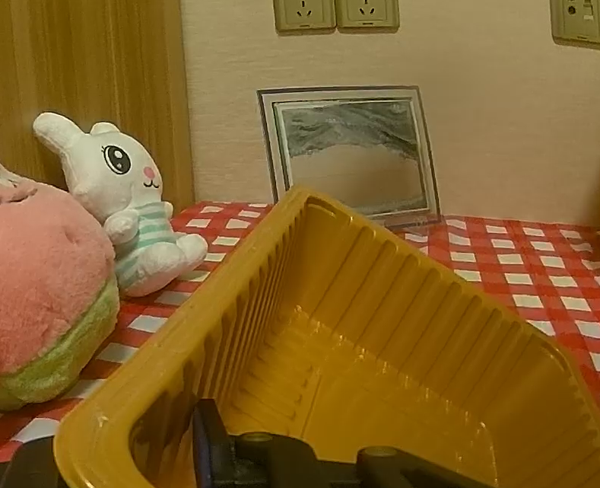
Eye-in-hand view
Input: Could you estimate how far pixel (x=123, y=278) is from the camera? Answer in a sentence.
Output: From the lens, pixel (x=123, y=278) is about 48.1 cm away.
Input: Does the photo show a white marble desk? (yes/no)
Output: No.
Input: Point to a white rabbit plush, then give the depth in centimeters.
Output: (x=128, y=196), 48.2 cm
Input: Distance from camera to pixel (x=76, y=45) minus distance to pixel (x=169, y=407): what is it? Answer in a sentence.
Output: Behind pixel (x=169, y=407), at a greater camera distance, sits pixel (x=76, y=45), by 39.3 cm.
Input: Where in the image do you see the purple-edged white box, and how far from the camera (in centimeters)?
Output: I can't tell, because I don't see any purple-edged white box.
